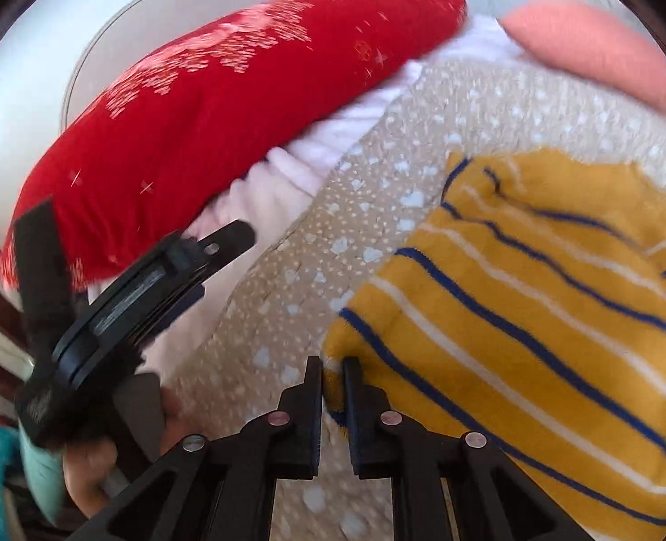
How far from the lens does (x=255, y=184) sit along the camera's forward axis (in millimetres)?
326

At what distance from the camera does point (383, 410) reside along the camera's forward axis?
0.080 m

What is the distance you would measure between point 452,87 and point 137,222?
46.3 centimetres

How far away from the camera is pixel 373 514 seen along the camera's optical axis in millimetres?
97

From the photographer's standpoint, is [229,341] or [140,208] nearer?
[229,341]

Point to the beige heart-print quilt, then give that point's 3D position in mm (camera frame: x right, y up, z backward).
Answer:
(333, 233), at (0, 29, -216)

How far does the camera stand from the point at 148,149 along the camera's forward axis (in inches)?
10.03

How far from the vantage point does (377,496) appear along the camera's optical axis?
0.103 metres

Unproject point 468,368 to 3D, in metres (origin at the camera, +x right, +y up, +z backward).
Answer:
(0.065, -0.045, -0.114)

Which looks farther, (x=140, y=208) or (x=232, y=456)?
(x=140, y=208)

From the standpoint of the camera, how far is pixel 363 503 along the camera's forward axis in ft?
0.337

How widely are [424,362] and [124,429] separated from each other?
16.7 cm

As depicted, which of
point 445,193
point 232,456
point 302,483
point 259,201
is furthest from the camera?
point 259,201

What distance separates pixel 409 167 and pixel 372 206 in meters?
0.055

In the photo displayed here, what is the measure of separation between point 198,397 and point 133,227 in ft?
0.902

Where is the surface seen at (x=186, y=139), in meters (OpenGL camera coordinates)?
(-0.175, 0.162, -0.273)

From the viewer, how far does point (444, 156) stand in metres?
0.218

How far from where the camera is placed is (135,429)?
10.5 centimetres
